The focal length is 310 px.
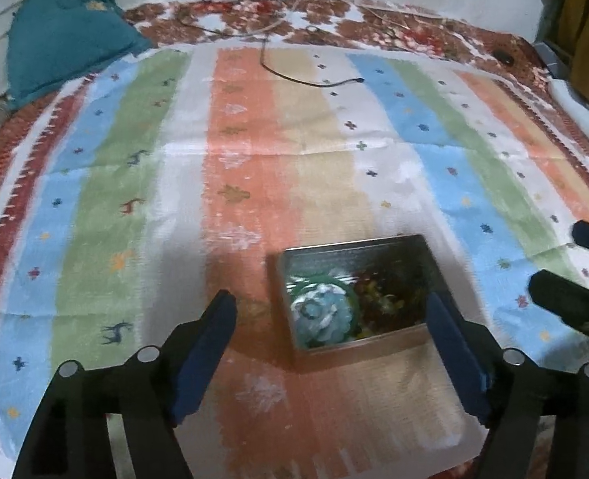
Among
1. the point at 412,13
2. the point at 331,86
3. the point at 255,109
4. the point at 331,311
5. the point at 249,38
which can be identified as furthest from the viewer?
the point at 412,13

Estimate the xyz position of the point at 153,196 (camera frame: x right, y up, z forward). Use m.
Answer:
(-0.178, 0.051, 0.353)

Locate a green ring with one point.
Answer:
(321,312)

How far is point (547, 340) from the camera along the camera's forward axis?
26.3cm

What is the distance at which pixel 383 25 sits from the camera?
2.537ft

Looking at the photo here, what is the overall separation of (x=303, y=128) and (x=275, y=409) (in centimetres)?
38.8

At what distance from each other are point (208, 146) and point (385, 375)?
0.36 meters

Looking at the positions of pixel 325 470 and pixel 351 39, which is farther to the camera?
pixel 351 39

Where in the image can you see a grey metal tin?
(418, 247)

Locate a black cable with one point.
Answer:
(317, 84)

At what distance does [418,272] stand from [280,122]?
1.042 ft

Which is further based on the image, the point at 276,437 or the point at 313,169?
the point at 313,169

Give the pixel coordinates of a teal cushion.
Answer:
(62, 38)

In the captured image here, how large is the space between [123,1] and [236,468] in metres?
1.25

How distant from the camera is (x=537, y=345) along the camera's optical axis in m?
0.26

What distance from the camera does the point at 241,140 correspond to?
1.395 ft

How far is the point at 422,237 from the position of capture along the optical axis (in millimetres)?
271

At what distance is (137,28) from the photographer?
637mm

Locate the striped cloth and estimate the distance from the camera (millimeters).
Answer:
[316,147], 430 millimeters

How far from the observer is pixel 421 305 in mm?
282

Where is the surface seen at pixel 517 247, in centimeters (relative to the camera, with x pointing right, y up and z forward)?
(31.1, -1.8, 34.9)

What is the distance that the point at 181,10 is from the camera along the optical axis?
714mm
